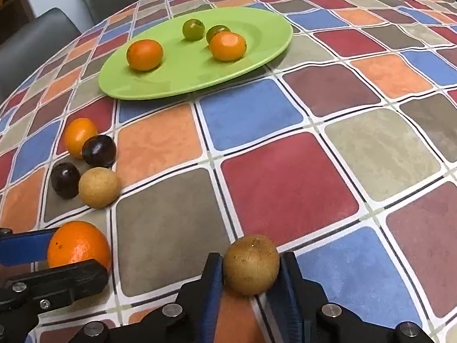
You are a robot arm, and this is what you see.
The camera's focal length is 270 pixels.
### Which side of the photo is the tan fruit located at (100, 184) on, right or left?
left

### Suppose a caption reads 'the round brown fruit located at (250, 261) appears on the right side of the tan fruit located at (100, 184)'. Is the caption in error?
no

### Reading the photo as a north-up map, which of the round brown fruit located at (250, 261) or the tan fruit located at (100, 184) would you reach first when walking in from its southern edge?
the round brown fruit

